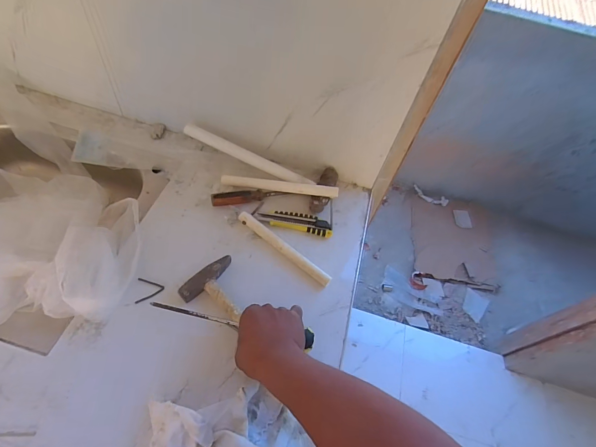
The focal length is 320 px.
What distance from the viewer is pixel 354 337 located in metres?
1.32

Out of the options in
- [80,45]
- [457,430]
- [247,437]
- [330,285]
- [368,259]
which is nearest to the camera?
[247,437]

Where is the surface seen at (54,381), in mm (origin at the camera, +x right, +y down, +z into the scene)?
(-331, 214, 435)

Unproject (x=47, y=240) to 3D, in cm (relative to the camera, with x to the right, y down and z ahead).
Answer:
(-40.4, 2.8, 51.6)

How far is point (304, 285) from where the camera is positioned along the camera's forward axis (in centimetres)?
56.1

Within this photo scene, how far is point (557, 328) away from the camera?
1.15 meters

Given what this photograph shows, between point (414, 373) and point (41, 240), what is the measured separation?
1.31 m

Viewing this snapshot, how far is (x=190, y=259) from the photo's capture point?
22.10 inches

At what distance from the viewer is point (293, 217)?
628 millimetres

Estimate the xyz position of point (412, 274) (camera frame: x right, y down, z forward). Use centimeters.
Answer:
(58.8, 26.4, 164.6)

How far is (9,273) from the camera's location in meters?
0.47

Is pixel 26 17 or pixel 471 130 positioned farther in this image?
pixel 471 130

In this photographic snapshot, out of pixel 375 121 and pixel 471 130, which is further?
pixel 471 130

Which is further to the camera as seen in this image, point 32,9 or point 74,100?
point 74,100

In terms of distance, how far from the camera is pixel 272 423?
43.2 centimetres

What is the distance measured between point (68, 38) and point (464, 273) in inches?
71.17

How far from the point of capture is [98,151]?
0.67 m

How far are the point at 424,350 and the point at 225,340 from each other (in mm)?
1109

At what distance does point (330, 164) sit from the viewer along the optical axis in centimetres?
68.4

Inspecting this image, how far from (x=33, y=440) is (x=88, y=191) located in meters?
0.42

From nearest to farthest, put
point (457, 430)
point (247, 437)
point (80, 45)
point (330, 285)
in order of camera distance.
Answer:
point (247, 437), point (330, 285), point (80, 45), point (457, 430)

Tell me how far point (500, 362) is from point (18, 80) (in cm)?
181.8

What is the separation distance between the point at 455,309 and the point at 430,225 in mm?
514
